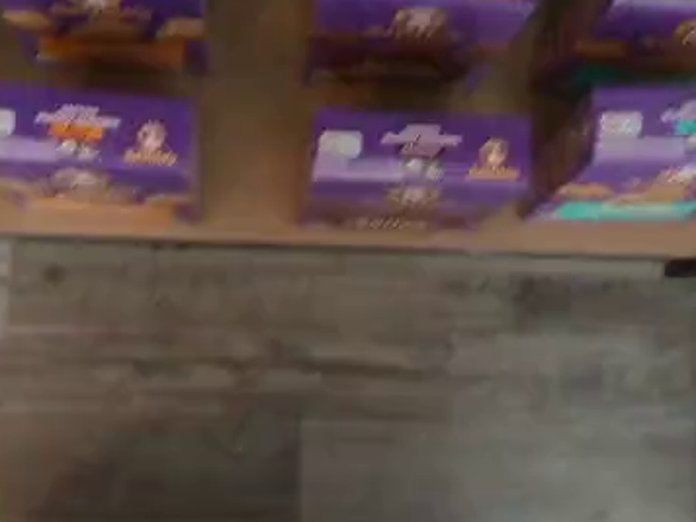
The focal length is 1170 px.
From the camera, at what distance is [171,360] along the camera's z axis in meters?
0.988

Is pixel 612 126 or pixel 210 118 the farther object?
pixel 210 118

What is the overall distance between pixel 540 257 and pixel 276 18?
30.4 cm

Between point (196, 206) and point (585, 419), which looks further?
point (585, 419)

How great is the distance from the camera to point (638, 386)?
3.352 feet

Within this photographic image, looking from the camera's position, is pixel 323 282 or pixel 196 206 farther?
pixel 323 282

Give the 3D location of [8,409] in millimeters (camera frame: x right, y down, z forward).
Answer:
(-283, 124, 971)

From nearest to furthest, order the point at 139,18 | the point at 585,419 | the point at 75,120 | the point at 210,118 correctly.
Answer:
the point at 75,120 < the point at 139,18 < the point at 210,118 < the point at 585,419

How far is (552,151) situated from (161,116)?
11.55 inches

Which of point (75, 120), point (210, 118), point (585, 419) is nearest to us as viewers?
point (75, 120)

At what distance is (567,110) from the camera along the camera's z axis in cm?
96.8

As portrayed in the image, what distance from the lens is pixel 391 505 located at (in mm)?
990

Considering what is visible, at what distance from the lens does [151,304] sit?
39.05 inches

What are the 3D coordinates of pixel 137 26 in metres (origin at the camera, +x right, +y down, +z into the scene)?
(-0.148, -0.165, 0.832)

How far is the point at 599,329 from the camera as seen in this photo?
1025 millimetres

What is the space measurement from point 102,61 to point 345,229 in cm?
22.8

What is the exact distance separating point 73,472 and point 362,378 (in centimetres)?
25.5

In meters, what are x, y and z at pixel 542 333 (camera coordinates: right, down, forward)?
(0.168, 0.062, 1.020)

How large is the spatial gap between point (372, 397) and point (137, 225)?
249mm

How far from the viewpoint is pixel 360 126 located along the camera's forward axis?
2.437ft

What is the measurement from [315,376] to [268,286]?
0.087m

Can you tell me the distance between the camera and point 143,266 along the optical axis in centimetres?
99.5

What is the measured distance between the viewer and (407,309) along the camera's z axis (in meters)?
1.012
